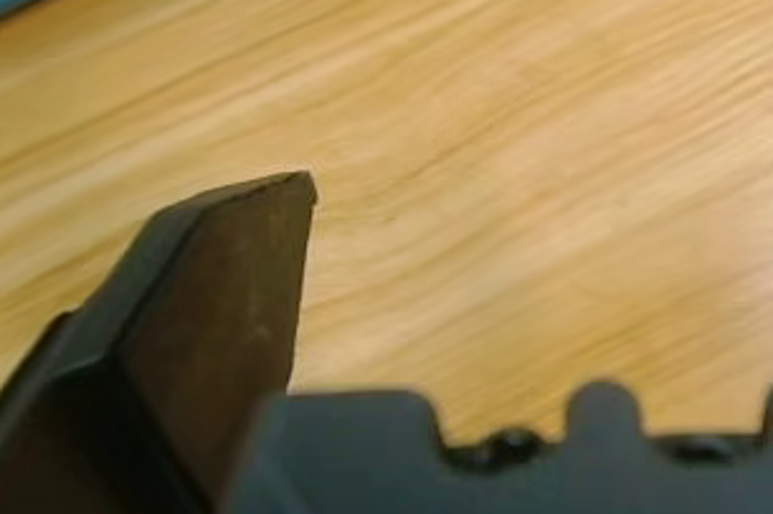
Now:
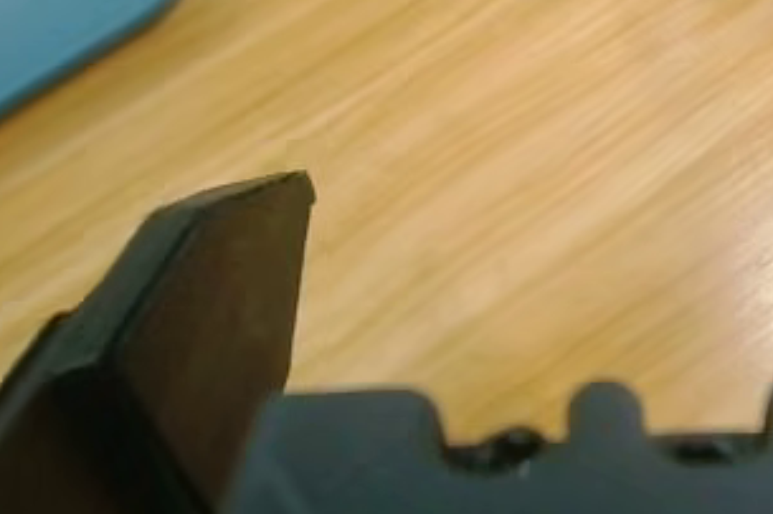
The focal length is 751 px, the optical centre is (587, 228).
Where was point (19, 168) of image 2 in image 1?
[137, 14]
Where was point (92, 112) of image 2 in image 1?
out of view
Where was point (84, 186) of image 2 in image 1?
[203, 44]
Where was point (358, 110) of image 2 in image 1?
[496, 6]
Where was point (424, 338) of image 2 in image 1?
[533, 262]
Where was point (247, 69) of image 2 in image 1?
out of view
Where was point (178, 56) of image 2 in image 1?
out of view
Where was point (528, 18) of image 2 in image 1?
out of view
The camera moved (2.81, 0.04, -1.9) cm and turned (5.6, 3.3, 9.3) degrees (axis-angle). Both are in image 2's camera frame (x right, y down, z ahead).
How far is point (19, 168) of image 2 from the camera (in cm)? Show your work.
Same point in image 1: (137, 14)
Lens distortion: small
With the camera's turn undone = (137, 14) rotated by (-5.6, -3.3, -9.3) degrees = (61, 164)
Shift in x = 61 - 19 = 42 px
Pixels from centre = 61 - 587 = -526 px
Depth = (focal length * move right - pixels from centre * move ahead) / shift = (751 * 2.81 - (-526) * (-1.9)) / 42 = (2110.31 - 999.4) / 42 = 1110.91 / 42 = 26.5 cm
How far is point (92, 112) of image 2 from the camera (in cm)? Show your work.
Same point in image 1: out of view, so can't triangulate
Depth by eye ~ 26.4 cm
